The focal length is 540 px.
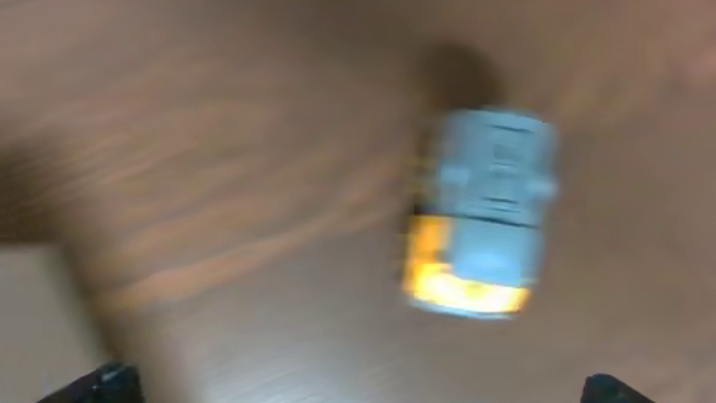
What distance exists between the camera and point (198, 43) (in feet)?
1.005

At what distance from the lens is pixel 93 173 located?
0.300m

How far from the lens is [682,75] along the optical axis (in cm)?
31.4

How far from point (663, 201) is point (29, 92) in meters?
0.367

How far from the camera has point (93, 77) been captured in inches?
11.94

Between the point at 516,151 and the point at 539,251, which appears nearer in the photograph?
the point at 516,151

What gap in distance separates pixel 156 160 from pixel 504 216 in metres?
0.191

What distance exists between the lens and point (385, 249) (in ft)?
0.997

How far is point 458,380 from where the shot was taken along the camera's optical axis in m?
0.301

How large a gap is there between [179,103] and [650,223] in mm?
278

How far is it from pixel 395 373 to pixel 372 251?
0.070 metres

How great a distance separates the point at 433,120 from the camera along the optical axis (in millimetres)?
309

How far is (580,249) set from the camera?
1.008ft

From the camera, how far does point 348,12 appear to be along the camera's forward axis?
1.017ft

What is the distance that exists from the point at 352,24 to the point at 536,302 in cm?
19.0

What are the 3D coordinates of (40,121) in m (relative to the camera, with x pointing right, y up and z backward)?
(-0.178, 0.045, -0.301)

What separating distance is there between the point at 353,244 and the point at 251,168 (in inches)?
2.84

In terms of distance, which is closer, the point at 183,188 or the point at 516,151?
the point at 516,151

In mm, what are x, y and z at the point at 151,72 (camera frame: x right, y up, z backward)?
(-116, 73, -305)

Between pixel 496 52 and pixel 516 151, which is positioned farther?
pixel 496 52

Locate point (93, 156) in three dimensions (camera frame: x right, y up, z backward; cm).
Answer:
(-14.8, 2.5, -30.1)
